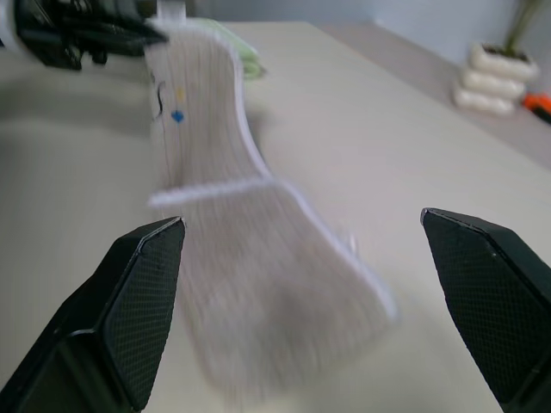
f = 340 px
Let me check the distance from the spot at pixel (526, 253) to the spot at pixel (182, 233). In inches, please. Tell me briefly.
Somewhere around 3.4 inches.
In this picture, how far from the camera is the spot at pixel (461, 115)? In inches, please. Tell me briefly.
19.7 inches, roughly.
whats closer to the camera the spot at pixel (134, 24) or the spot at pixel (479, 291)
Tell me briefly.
The spot at pixel (479, 291) is in front.
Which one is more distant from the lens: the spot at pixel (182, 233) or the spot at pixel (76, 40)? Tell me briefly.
the spot at pixel (76, 40)
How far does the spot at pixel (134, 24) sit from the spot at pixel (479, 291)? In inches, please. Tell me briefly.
Best guess: 12.6 inches.
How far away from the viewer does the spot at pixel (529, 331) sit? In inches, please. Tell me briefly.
Roughly 2.4 inches.
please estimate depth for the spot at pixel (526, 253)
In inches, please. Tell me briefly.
Depth: 2.7 inches.
